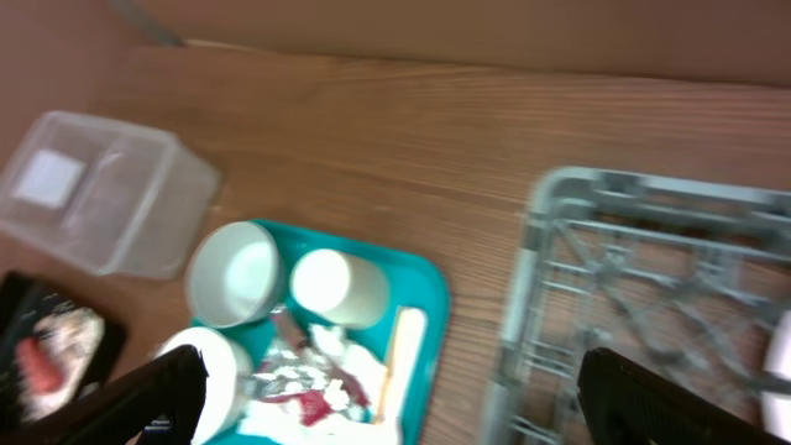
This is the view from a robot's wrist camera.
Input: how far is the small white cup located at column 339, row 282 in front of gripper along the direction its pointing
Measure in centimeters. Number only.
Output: 22.4
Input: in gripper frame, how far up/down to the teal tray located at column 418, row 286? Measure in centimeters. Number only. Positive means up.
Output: -16.1
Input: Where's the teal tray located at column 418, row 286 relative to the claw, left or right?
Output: right
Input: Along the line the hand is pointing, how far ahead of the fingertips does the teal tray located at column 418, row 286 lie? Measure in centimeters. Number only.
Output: 27.6
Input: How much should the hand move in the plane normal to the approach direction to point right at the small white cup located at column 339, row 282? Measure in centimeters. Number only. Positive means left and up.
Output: +4.7, -12.3
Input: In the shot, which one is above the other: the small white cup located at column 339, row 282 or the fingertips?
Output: the small white cup located at column 339, row 282
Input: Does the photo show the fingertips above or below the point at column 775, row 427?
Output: above
